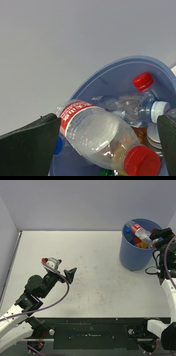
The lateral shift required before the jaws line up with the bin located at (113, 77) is 0.006 m to the right.
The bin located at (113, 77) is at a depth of 0.340 m.
